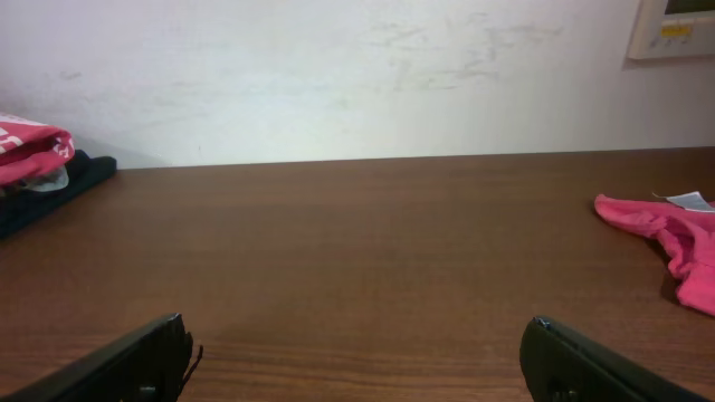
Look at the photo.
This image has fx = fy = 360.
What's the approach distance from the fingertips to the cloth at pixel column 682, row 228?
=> Approximately 9.5 in.
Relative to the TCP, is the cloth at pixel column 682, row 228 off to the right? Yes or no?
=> Yes.
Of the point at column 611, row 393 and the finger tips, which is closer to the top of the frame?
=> The finger tips.
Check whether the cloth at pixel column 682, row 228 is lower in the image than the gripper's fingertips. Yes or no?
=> No.
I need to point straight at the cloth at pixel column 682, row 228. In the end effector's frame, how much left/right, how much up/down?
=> Right by 12.6 in / down by 4.0 in.
